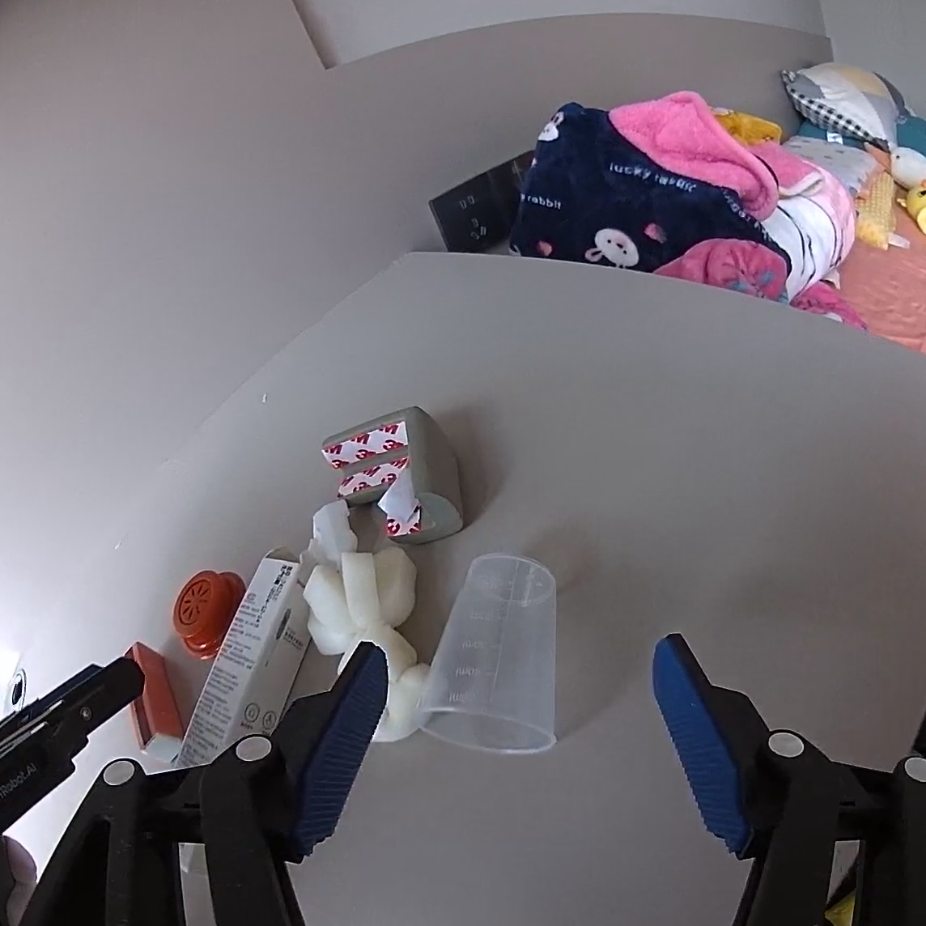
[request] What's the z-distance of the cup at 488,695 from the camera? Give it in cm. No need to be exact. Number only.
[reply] 13
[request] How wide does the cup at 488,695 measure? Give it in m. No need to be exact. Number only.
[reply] 0.04
